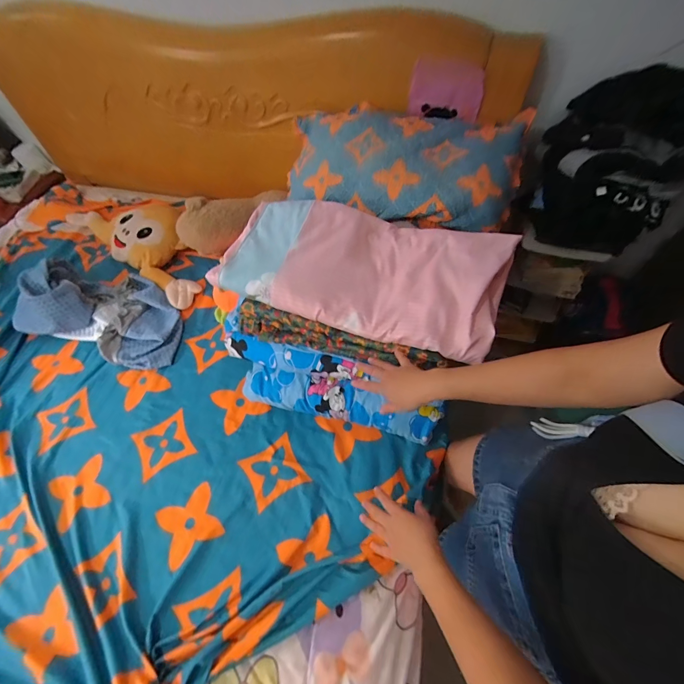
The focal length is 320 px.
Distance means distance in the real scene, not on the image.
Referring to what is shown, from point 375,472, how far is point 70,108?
166.6 cm

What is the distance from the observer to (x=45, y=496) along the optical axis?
2.681 ft

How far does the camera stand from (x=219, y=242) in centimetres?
106.7

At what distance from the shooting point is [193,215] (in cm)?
100.5

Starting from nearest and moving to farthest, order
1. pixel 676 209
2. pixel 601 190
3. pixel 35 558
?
pixel 35 558 → pixel 601 190 → pixel 676 209

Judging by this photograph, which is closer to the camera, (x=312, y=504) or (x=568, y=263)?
(x=312, y=504)

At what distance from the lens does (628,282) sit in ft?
4.081

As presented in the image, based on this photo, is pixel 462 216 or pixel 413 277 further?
pixel 462 216

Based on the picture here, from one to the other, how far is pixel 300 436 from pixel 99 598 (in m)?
0.534

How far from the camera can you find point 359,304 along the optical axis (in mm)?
663

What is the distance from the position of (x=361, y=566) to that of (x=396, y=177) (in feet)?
2.943

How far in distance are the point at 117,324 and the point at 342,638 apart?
102.5 cm

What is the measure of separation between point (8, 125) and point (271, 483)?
80.38 inches

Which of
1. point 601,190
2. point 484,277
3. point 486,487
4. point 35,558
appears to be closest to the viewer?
point 486,487

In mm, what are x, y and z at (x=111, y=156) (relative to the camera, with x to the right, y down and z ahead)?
(-970, -778, 1354)

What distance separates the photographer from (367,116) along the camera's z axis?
2.784ft

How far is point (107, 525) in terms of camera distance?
2.538ft

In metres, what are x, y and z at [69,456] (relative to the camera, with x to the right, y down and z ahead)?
(-0.725, 0.304, 0.858)

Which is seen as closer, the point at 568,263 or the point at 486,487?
the point at 486,487

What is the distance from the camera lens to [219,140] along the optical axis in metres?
1.156

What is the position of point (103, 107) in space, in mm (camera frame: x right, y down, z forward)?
(-868, -852, 1173)

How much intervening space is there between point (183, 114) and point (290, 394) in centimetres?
104.2

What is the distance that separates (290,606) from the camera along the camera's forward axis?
0.650 metres
